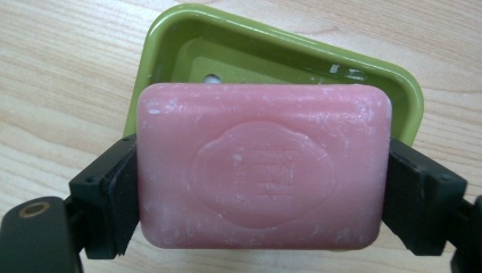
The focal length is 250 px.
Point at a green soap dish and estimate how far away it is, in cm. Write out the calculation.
Location: (284, 48)
Endpoints: (139, 69), (414, 78)
Span in the image = √((414 − 139)² + (78 − 69)²) = 275 px
True span ≈ 11.8 cm
Distance = focal length × true span ÷ span in the image = 250 × 11.8 ÷ 275 = 10.7 cm
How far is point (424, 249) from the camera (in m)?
0.07
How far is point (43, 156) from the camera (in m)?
0.15
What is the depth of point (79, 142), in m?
0.15
